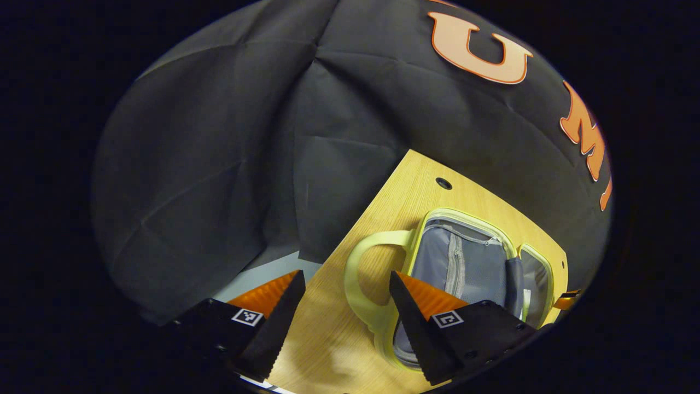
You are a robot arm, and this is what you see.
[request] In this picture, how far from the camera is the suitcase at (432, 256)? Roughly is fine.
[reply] 24 centimetres
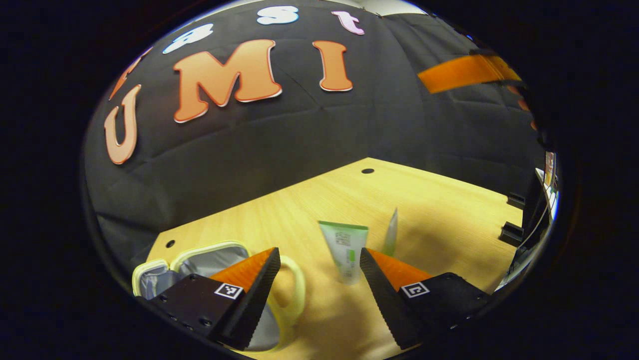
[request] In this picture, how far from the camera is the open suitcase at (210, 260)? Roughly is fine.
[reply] 25 centimetres
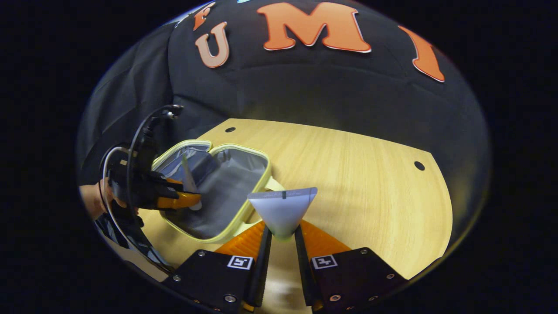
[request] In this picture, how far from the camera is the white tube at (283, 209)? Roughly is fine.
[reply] 10 centimetres
